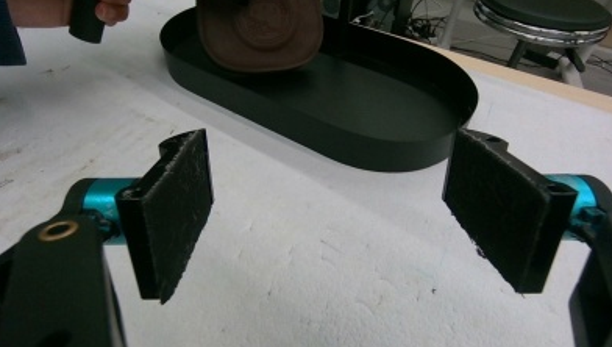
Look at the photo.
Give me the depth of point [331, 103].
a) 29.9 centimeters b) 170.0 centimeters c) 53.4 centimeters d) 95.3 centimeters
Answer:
a)
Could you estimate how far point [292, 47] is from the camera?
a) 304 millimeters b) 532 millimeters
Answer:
a)
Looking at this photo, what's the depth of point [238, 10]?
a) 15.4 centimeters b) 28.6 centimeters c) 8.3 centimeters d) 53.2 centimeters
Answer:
b)
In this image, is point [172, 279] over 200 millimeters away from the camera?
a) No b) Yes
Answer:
a)
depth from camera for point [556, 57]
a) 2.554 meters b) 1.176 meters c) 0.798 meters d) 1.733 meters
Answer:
d)
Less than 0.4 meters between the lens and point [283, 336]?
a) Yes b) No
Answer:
a)
